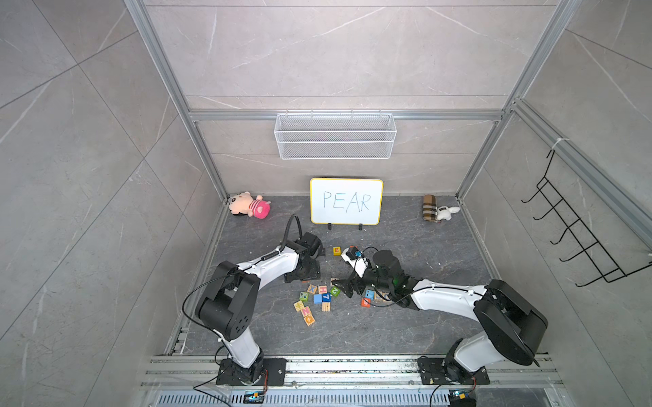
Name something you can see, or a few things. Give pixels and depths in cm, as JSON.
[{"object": "orange wooden block", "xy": [309, 320], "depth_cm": 84.2}, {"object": "yellow framed whiteboard", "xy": [348, 201], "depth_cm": 105.0}, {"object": "black wire hook rack", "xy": [611, 270], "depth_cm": 59.0}, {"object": "plaid white plush toy", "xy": [431, 212], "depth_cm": 111.9}, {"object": "aluminium base rail", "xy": [165, 372], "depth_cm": 76.4}, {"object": "white wire mesh basket", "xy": [294, 140], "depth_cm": 95.6}]
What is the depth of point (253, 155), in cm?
109.0
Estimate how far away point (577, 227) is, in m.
0.698
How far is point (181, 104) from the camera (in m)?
0.880
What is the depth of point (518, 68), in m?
0.834
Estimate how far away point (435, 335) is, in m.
0.823
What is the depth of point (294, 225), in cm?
112.0
